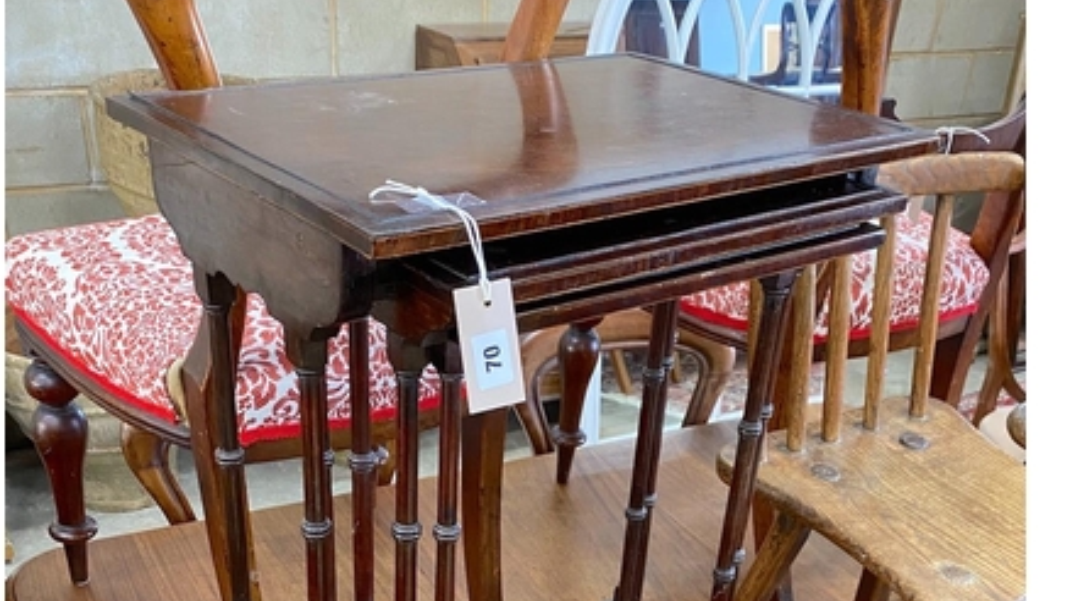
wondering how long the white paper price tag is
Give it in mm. roughly 72 mm
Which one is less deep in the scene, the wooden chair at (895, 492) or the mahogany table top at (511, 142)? the mahogany table top
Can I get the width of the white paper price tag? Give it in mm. roughly 35 mm
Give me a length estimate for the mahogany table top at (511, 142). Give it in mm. roughly 530 mm
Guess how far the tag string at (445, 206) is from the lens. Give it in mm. roughly 1075 mm
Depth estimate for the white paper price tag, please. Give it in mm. roughly 1097 mm
